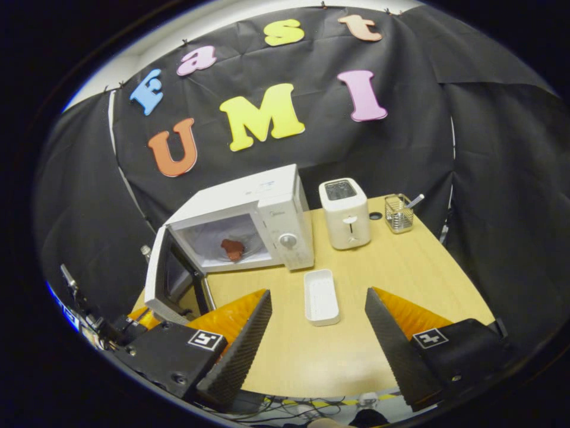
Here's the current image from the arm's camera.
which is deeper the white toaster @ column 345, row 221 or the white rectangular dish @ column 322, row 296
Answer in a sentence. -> Depth comparison of the white toaster @ column 345, row 221 and the white rectangular dish @ column 322, row 296: the farther is the white toaster.
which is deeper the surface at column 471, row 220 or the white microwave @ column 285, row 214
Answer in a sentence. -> Depth comparison of the surface at column 471, row 220 and the white microwave @ column 285, row 214: the farther is the surface at column 471, row 220.
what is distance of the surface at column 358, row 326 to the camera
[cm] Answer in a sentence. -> The camera is separated from the surface at column 358, row 326 by 31.1 centimetres.
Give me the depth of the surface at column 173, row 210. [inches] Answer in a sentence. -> Seen from the camera, the surface at column 173, row 210 lies at a depth of 39.6 inches.
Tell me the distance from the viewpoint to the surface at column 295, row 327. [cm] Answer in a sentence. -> The z-distance from the camera to the surface at column 295, row 327 is 36.0 centimetres.
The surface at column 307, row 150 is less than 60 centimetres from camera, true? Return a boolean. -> False
